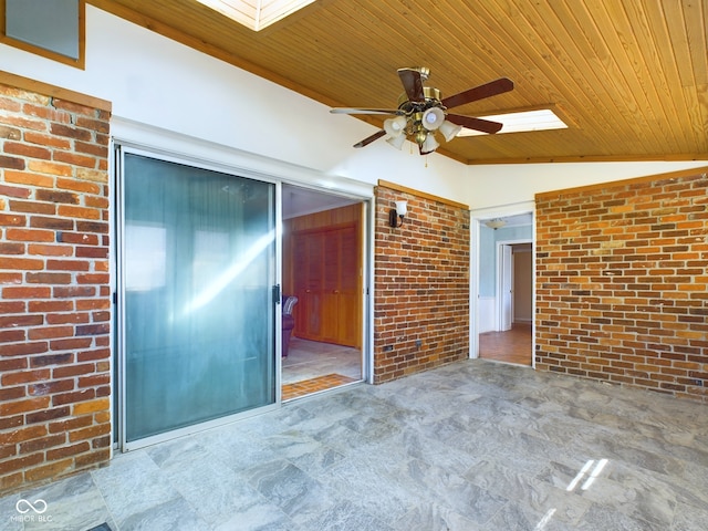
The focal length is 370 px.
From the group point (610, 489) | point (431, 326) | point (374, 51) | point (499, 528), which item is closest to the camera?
point (499, 528)

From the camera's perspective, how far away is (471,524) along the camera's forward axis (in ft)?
5.71

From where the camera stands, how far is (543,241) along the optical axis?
15.2 ft

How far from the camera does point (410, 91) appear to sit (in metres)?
2.21

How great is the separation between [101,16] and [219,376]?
2515 millimetres

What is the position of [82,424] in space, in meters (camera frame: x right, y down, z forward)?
(-1.58, 0.92, 2.14)

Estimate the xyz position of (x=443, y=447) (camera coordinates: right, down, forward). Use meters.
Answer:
(0.61, 1.25, 2.52)

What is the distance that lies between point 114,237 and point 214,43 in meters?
1.56

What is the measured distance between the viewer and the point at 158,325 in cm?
256

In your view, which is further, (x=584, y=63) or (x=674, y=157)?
(x=674, y=157)

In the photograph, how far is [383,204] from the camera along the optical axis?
159 inches

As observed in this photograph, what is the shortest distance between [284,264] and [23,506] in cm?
562

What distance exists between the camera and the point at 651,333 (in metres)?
3.85

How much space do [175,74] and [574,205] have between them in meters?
4.32

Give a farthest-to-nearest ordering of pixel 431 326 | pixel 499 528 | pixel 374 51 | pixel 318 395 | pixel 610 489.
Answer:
pixel 431 326, pixel 318 395, pixel 374 51, pixel 610 489, pixel 499 528

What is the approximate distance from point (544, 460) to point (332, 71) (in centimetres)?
317

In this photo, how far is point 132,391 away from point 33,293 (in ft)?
2.83

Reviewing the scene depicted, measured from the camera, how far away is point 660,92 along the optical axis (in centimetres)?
248

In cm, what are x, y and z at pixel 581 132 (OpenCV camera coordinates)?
(215, -126, 347)

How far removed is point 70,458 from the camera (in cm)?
209

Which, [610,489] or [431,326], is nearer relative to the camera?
[610,489]

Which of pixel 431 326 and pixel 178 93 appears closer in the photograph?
pixel 178 93

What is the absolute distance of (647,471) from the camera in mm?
2227
